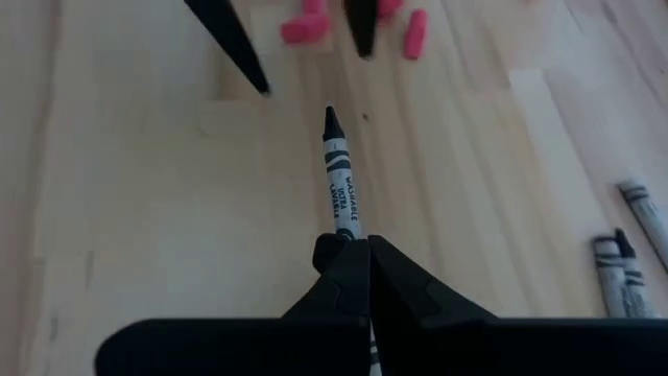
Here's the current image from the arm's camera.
In this image, the depth of the surface at 492,294 is roughly 15cm.
The range from the camera to the surface at 305,123 is 16cm.
The surface at 542,130 lies at roughly 18cm from the camera.
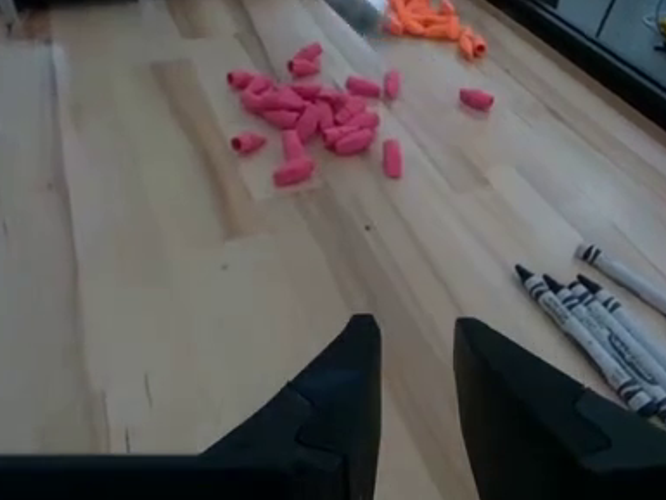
In this image, the depth of the surface at 144,35 is roughly 45cm.
The range from the camera to the surface at 545,220 is 31cm.
The surface at 154,308 lies at roughly 26cm from the camera.
